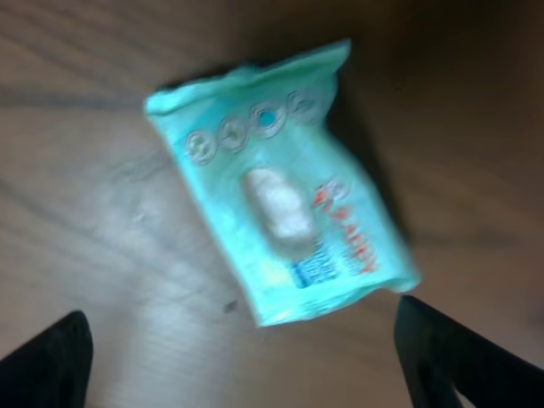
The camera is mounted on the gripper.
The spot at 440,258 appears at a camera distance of twenty centimetres.
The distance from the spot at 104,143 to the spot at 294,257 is ten centimetres.
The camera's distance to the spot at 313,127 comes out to fifteen centimetres.
